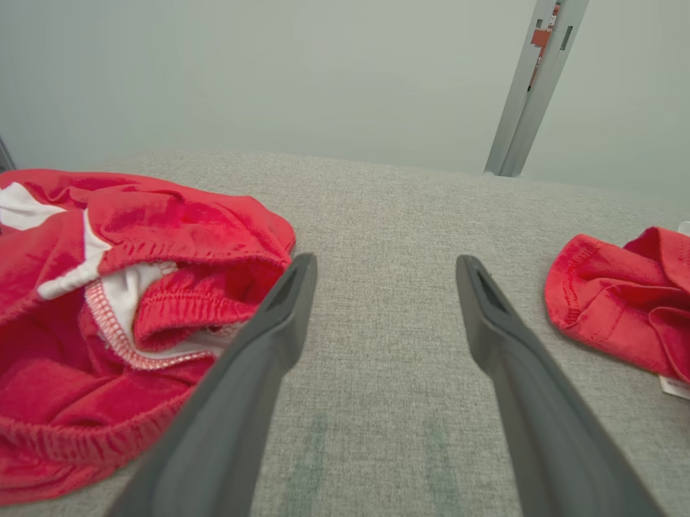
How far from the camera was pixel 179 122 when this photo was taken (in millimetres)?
649

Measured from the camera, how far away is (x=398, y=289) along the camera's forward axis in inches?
8.19

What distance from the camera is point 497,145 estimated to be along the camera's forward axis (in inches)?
24.49

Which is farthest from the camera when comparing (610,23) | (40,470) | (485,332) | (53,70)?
(53,70)

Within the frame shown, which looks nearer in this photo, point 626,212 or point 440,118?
point 626,212

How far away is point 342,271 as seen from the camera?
8.56 inches

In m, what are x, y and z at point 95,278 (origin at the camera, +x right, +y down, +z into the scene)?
(-0.096, 0.008, 0.142)

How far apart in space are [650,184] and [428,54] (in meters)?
0.518

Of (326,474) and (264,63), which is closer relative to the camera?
(326,474)

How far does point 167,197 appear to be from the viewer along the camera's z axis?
0.200 meters

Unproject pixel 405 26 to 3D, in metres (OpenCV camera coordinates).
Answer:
(0.093, -0.358, 0.517)

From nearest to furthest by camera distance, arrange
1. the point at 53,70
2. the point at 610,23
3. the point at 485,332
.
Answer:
the point at 485,332 < the point at 610,23 < the point at 53,70

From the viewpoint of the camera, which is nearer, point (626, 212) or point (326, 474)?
point (326, 474)

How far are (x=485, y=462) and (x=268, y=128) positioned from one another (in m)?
0.627

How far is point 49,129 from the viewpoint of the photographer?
0.680 meters

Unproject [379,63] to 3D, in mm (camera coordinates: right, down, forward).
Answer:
(56, -317, 554)

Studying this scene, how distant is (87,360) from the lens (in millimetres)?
152

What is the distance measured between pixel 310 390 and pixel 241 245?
81 millimetres

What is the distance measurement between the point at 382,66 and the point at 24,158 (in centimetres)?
73.3

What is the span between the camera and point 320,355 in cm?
17.3

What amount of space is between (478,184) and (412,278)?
177mm

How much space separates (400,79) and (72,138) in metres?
0.627

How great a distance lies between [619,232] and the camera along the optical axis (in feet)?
0.896
